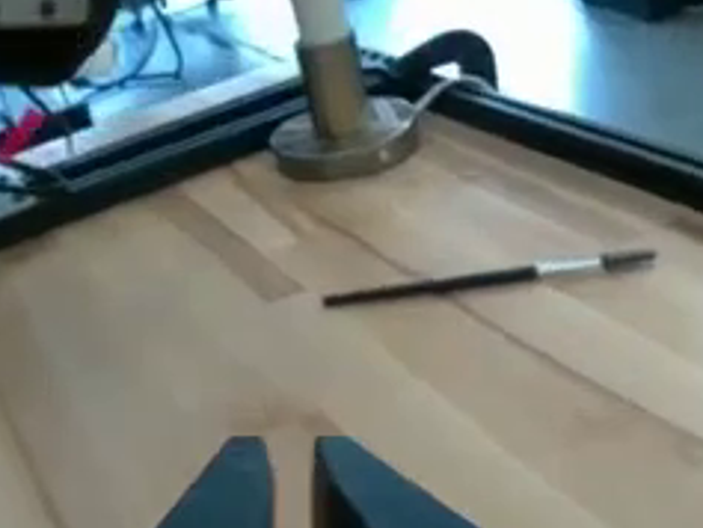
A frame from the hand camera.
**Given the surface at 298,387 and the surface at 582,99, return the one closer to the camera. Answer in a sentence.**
The surface at 298,387 sits closer.

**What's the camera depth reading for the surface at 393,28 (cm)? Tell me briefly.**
403.6cm, roughly.

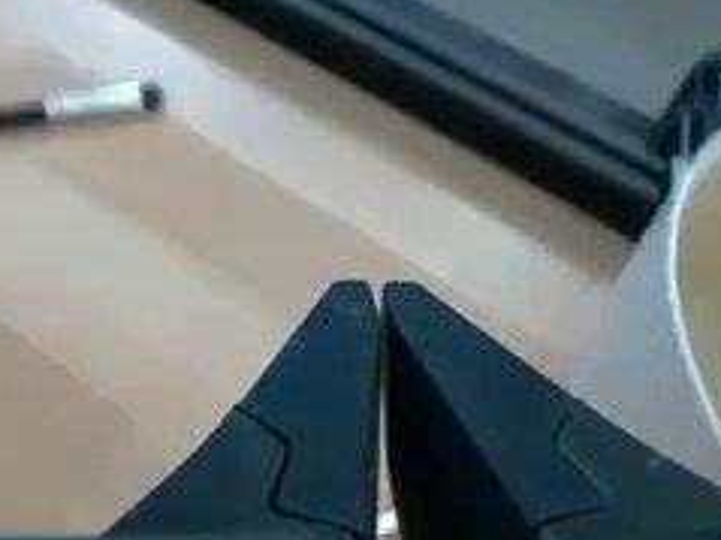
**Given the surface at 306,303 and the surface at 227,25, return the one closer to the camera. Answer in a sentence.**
The surface at 306,303 sits closer.

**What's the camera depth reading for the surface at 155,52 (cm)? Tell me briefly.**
32.1cm, roughly.

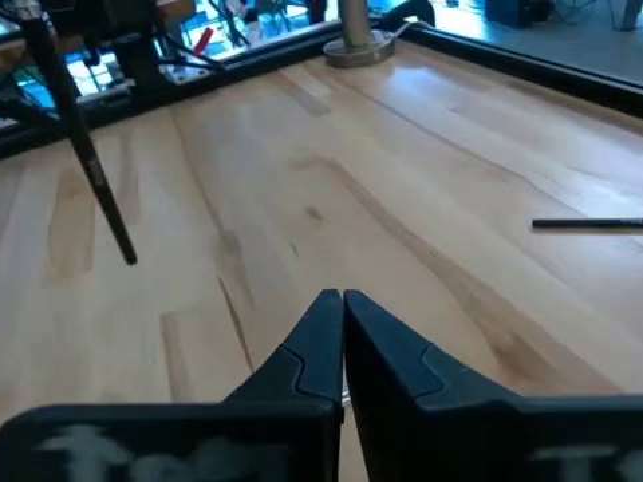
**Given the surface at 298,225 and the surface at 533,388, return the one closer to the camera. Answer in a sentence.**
The surface at 533,388 sits closer.

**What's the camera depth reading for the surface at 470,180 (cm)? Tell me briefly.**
33.6cm, roughly.

